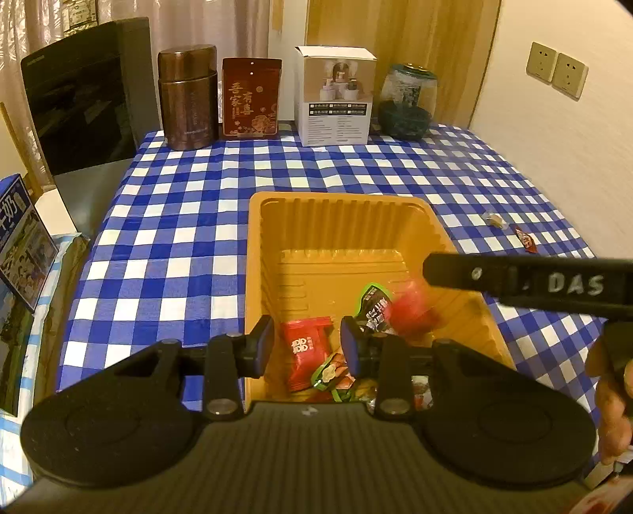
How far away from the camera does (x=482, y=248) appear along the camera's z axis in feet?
1.228

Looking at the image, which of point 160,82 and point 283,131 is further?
point 283,131

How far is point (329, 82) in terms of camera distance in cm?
45.4

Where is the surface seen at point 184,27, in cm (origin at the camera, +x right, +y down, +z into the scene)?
(-56.8, -102.2, 98.2)

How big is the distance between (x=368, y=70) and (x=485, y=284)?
465 mm

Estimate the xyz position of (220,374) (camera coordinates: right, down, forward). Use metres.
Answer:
(-0.024, 0.034, 0.074)

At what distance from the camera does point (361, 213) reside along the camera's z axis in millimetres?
334

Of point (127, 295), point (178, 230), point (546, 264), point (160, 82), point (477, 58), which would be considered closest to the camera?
point (546, 264)

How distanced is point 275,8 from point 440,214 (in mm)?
805

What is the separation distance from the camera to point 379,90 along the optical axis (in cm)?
59.8

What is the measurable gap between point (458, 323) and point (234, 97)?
0.496 metres

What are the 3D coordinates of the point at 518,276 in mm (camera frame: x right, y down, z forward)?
(83, 11, 96)

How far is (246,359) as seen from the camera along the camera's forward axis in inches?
3.73

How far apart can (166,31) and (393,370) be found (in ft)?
4.998

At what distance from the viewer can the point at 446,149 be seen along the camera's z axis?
0.593 meters

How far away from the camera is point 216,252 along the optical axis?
333 mm

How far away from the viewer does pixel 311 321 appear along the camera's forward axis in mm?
262

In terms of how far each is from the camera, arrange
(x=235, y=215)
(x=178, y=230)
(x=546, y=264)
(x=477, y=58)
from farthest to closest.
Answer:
(x=477, y=58) → (x=235, y=215) → (x=178, y=230) → (x=546, y=264)

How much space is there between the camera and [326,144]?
542mm

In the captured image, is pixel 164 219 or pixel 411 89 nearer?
pixel 164 219

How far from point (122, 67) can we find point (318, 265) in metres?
0.633

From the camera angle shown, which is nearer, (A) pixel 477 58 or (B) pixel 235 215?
(B) pixel 235 215

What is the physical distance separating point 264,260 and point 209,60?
402mm
